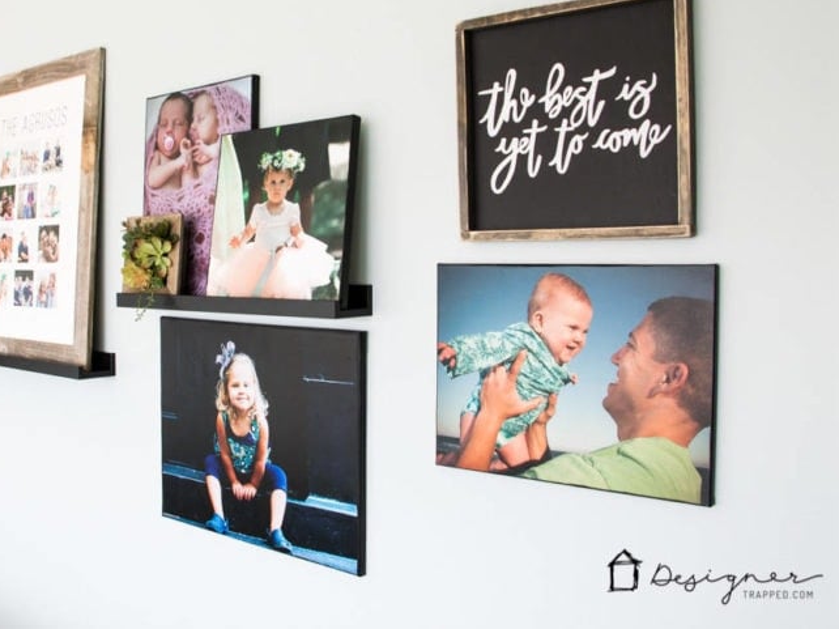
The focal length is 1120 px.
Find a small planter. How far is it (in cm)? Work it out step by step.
Position in the image: (152, 255)
Edge pixels: (145, 309), (156, 216)
Size in the image = √((156 - 145)² + (309 - 216)²) = 94 px
Physical size ≈ 23.8 cm
Depth = focal length × physical size / size in the image = 1120 × 23.8 / 94 = 283.6 cm
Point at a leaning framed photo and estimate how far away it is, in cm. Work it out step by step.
Position in the image: (39, 208)
Edge pixels: (32, 357), (45, 64)
Size in the image = √((45 - 32)² + (357 - 64)²) = 293 px
Physical size ≈ 87.7 cm
Depth = focal length × physical size / size in the image = 1120 × 87.7 / 293 = 335.2 cm
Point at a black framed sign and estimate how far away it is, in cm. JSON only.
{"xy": [579, 119], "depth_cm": 221.0}
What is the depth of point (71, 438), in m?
3.28
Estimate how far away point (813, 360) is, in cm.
199.8
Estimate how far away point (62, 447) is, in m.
3.31
